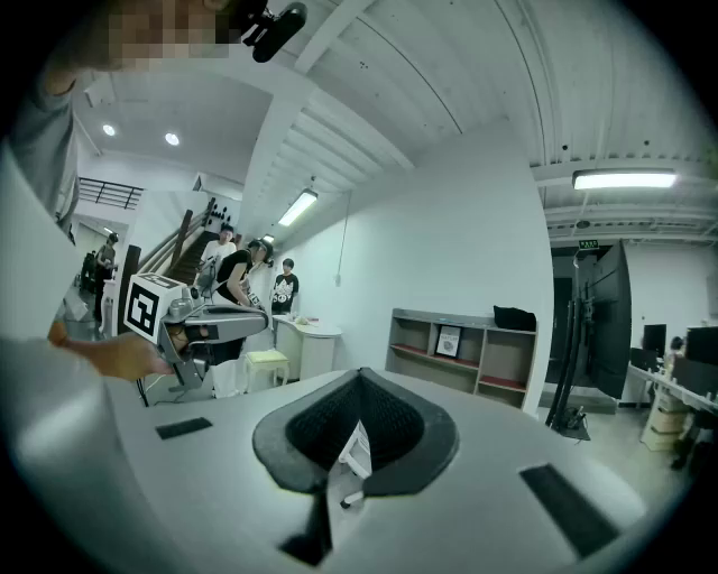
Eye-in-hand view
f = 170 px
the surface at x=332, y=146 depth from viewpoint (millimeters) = 1519
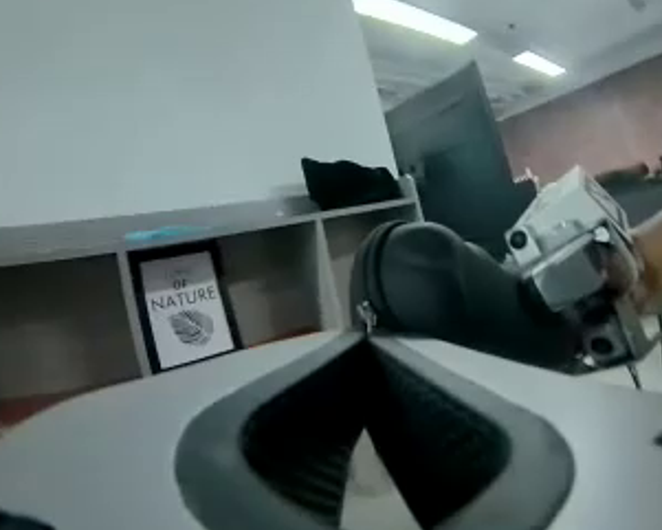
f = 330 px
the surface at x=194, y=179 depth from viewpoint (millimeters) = 583
